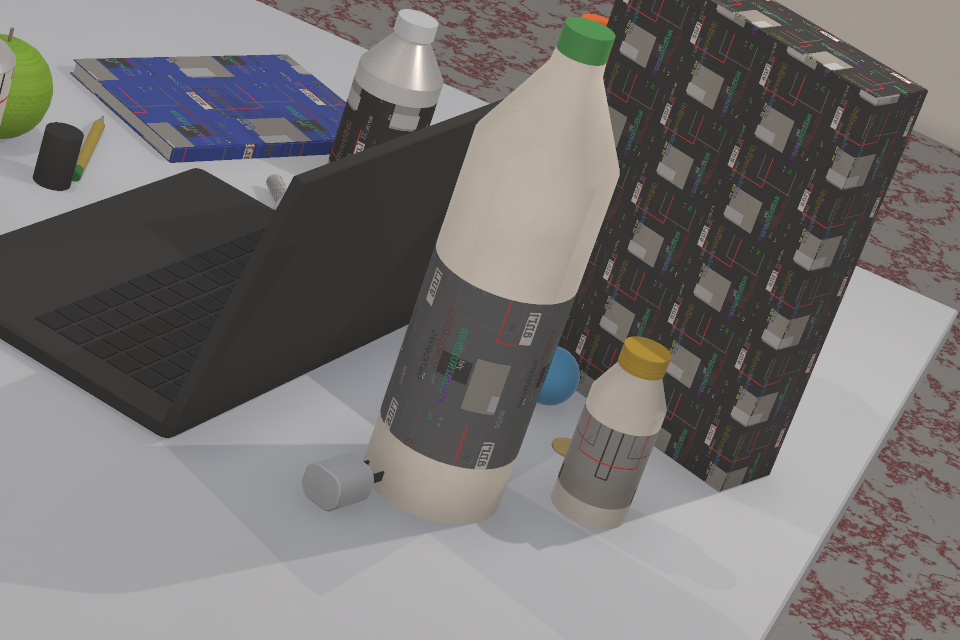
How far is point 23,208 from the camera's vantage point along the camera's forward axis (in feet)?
6.106

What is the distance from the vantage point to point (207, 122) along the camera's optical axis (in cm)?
204.6

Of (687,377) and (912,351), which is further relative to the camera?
(912,351)

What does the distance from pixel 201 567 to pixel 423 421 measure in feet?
0.571

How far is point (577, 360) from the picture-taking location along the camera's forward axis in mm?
1869

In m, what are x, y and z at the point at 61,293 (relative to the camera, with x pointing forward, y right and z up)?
(1.747, -0.263, 0.017)

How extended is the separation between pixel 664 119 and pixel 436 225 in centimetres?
16.2

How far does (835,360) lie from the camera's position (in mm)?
2047

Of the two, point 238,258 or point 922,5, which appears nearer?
point 238,258

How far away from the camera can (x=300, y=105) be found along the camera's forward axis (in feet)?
6.979

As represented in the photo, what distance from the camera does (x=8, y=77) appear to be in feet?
5.874

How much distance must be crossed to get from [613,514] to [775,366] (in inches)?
5.91

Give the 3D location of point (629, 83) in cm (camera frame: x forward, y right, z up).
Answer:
(180.5, 9.7, 15.4)

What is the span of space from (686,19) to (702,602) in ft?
1.223

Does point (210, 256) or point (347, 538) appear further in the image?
point (210, 256)

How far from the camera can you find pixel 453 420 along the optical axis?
5.365 ft

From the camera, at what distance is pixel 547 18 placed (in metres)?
5.149
